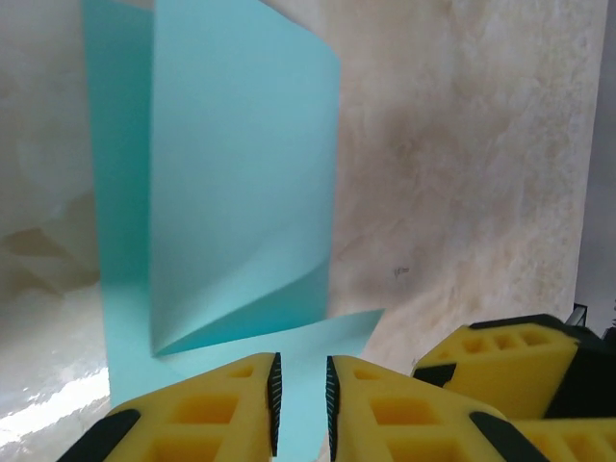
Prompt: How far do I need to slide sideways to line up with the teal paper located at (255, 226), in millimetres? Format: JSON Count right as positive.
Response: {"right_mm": -19}

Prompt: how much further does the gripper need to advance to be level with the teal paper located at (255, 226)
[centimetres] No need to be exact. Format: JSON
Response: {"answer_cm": 6}

